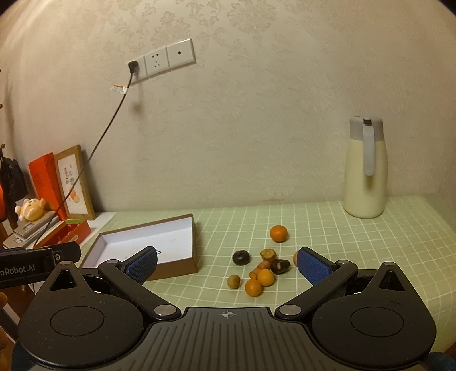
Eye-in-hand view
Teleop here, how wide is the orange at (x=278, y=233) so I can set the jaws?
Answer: approximately 4.6 cm
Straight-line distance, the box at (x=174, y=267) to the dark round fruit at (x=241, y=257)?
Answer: approximately 15.0 cm
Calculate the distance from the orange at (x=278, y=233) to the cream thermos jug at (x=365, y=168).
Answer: approximately 26.0 cm
